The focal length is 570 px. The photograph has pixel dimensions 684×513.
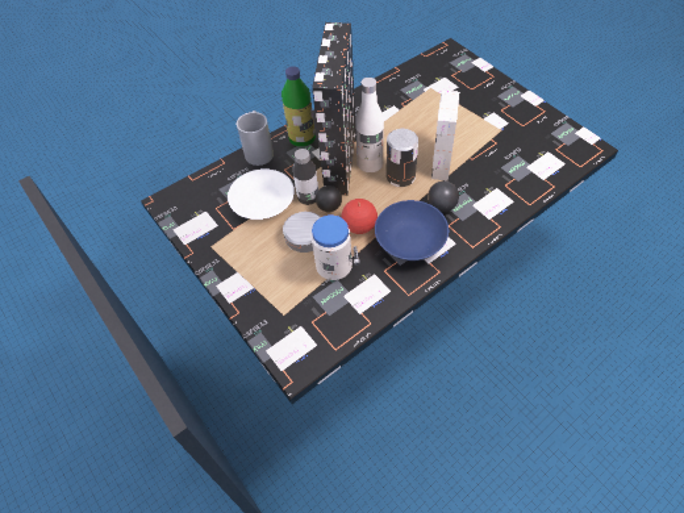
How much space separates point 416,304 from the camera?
1093 mm

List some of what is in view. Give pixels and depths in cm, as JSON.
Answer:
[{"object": "ball", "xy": [328, 199], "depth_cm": 117.8}, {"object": "bowl", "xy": [412, 230], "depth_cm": 117.8}, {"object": "jar", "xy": [332, 247], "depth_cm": 103.6}]

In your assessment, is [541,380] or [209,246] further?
[541,380]

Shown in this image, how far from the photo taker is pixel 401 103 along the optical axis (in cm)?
140.7

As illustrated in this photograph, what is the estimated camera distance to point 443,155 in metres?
1.19

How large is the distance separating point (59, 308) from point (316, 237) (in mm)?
1178

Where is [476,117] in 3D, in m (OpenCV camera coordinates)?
(0.331, -0.342, 1.364)

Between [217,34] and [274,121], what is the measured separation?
0.66 meters

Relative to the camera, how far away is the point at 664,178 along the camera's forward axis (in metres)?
2.02

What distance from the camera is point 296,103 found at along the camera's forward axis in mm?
1228

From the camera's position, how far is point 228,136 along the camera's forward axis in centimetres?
224.8

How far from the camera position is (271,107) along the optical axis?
2.33 metres

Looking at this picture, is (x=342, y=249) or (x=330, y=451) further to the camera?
(x=330, y=451)

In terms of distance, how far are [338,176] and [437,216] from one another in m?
0.22

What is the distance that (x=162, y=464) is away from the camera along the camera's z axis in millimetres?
1569

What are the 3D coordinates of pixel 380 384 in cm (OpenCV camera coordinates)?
(11.2, 36.4, 165.1)

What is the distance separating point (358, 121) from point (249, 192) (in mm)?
287

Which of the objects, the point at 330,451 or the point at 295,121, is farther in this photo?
the point at 330,451
